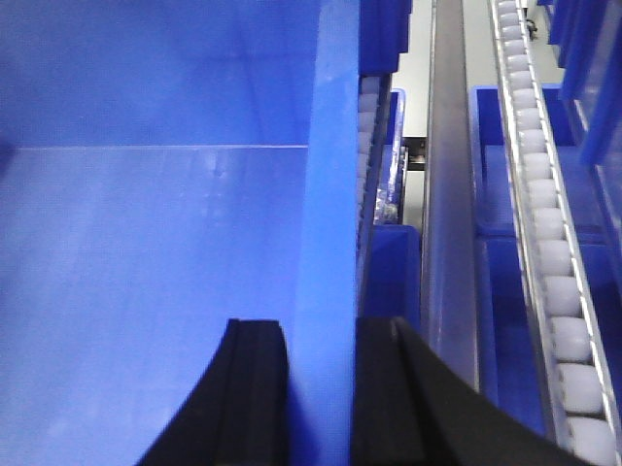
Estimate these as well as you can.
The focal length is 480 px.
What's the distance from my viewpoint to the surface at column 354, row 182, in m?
Approx. 0.144m.
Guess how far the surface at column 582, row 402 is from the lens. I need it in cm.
Approx. 31.6cm.
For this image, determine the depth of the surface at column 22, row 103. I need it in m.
Approx. 0.321m.
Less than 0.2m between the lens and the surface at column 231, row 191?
No.
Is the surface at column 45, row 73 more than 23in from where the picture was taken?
No.
